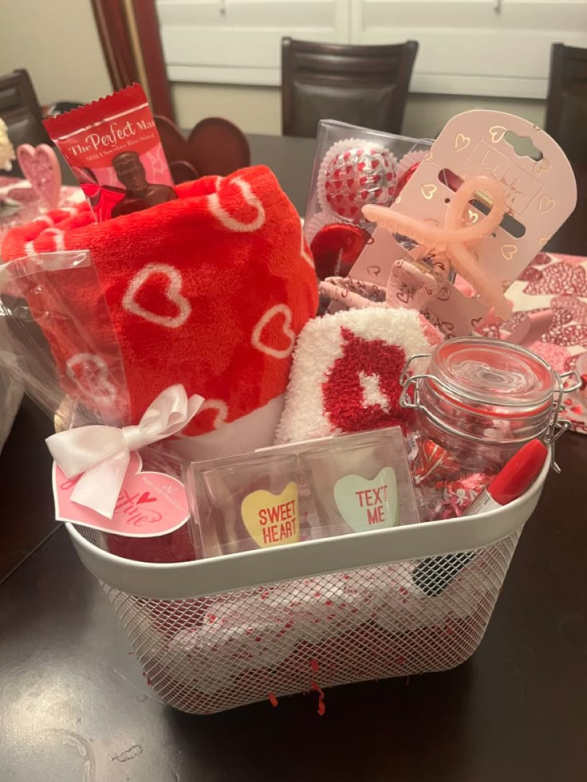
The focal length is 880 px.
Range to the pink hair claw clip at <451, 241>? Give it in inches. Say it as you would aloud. Twenty-three inches
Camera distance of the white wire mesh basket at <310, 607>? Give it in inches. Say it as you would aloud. Nineteen inches
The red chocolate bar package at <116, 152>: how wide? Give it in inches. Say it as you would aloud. Three inches
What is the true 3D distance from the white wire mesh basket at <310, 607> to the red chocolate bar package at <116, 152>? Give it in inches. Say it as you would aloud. Eleven inches
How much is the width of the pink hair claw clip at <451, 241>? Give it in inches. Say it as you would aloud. Five inches
